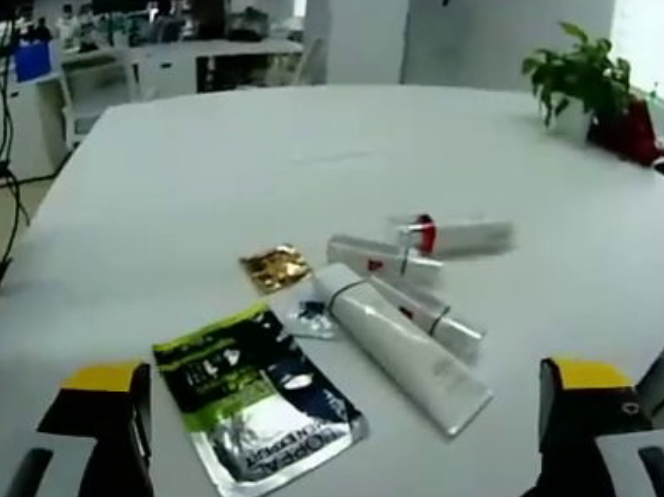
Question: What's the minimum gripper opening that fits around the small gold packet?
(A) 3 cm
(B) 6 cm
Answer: (B)

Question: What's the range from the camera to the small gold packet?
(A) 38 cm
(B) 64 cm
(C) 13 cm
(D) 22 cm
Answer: (A)

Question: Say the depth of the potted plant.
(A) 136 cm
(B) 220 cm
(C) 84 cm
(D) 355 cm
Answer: (C)

